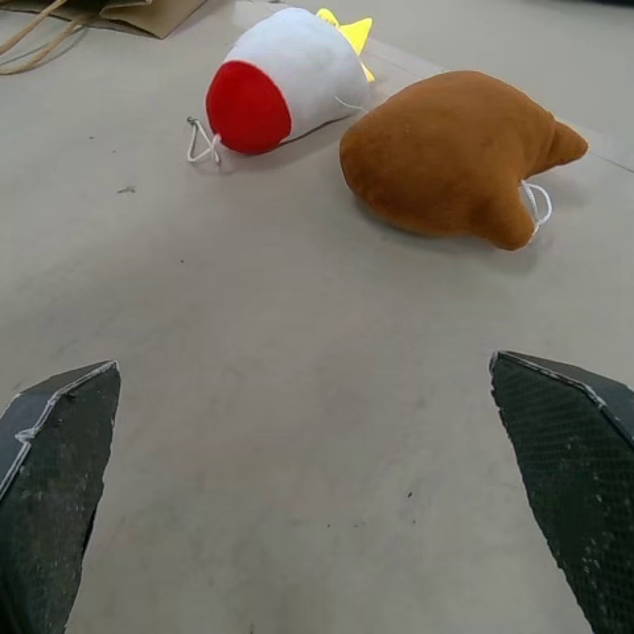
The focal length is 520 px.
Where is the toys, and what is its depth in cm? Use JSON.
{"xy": [449, 152], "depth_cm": 20.9}
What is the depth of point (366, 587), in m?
0.14
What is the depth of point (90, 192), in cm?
25.1
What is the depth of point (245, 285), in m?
0.21
